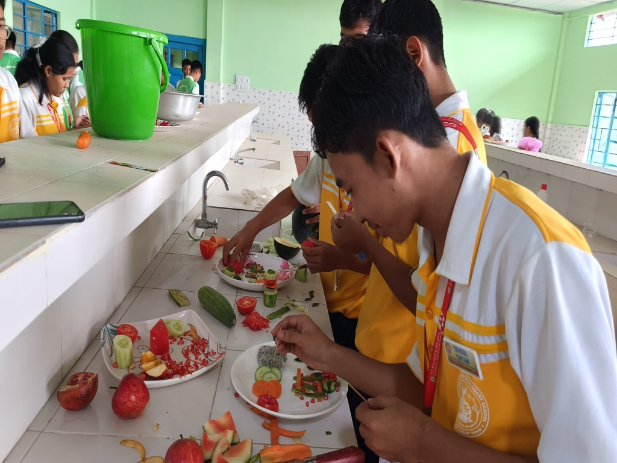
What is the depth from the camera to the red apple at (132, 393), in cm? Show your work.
Opposite edges: (140, 377), (119, 417)
Real size across the line of sight ≈ 10.3 cm
Size in pixels = √((140 - 119)² + (417 - 377)²) = 45 px
Focal length ≈ 460 px
Distance = focal length × real size / size in pixels = 460 × 10.3 / 45 = 105.3 cm
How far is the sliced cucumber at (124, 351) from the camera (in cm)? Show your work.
Opposite edges: (121, 334), (124, 368)
Real size across the line of sight ≈ 9.2 cm
Size in pixels = √((124 - 121)² + (368 - 334)²) = 34 px
Distance = focal length × real size / size in pixels = 460 × 9.2 / 34 = 124.5 cm
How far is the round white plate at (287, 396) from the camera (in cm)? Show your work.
Opposite edges: (236, 358), (331, 411)
Real size across the line of sight ≈ 29.6 cm
Size in pixels = √((331 - 236)² + (411 - 358)²) = 109 px
Distance = focal length × real size / size in pixels = 460 × 29.6 / 109 = 124.9 cm
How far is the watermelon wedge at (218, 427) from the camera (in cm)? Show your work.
Opposite edges: (227, 411), (237, 442)
Real size across the line of sight ≈ 7.8 cm
Size in pixels = √((237 - 227)² + (442 - 411)²) = 33 px
Distance = focal length × real size / size in pixels = 460 × 7.8 / 33 = 108.7 cm
